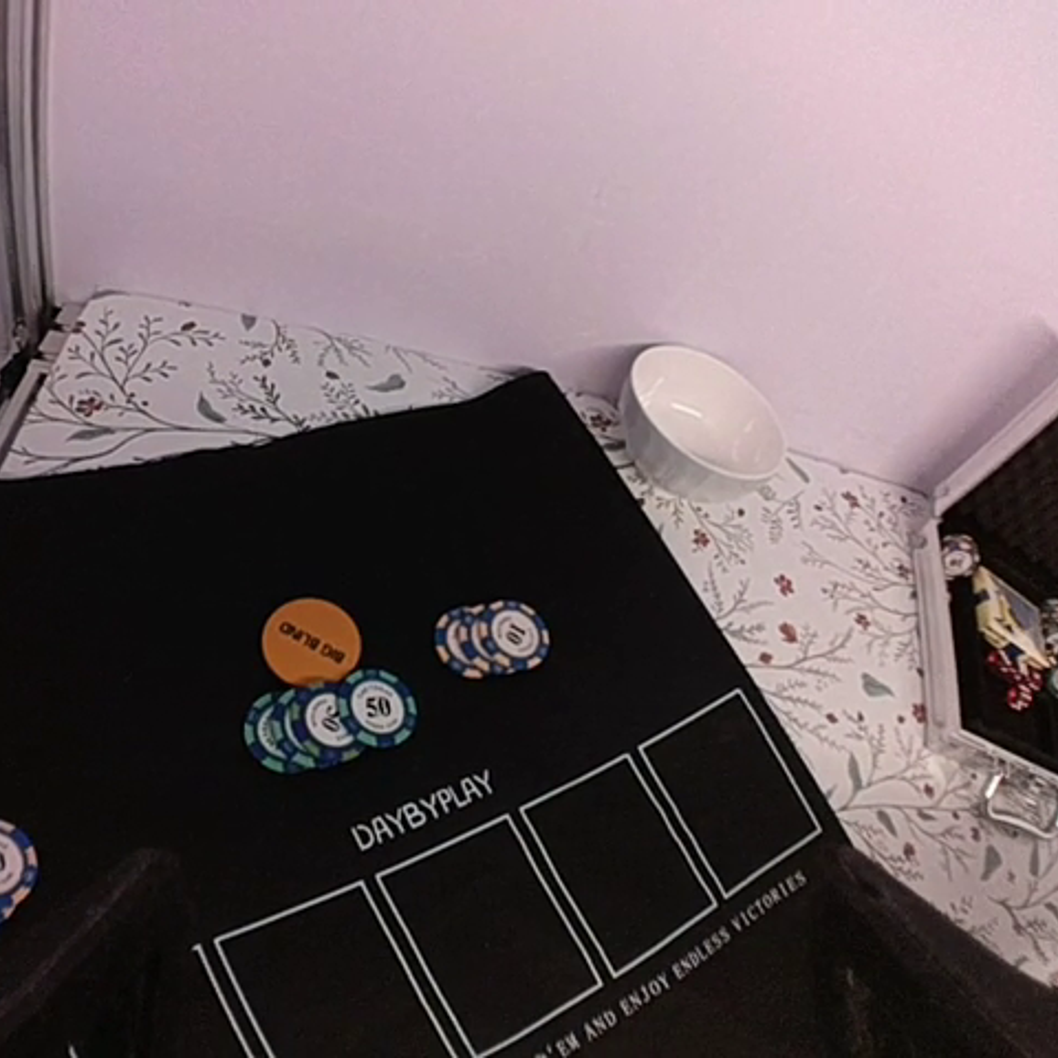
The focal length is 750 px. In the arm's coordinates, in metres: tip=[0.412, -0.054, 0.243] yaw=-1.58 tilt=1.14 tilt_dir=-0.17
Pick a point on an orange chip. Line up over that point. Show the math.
Orange chip: at (311, 640)
Where the gripper would land: (308, 973)
Error right in the image ~ -0.014 m
Error up in the image ~ 0.158 m
Image right, in the arm's axes = (cos(yaw), sin(yaw)) = (cos(-1.58), sin(-1.58)) = (-0.009, -1.000)
Image up, in the arm's axes = (-sin(yaw), cos(yaw)) = (1.000, -0.009)
Move = error right * image right + error up * image up = -0.014 * (-0.009, -1.000) + 0.158 * (1.000, -0.009) = (0.158, 0.013) m
New position = tip + move = (0.412, -0.054) + (0.158, 0.013) = (0.570, -0.041) m
Distance to move = sqrt(0.158**2 + 0.013**2) = 0.159 m
Lined up to begin with (within 0.02 m)? 0.159 >= 0.02, so no
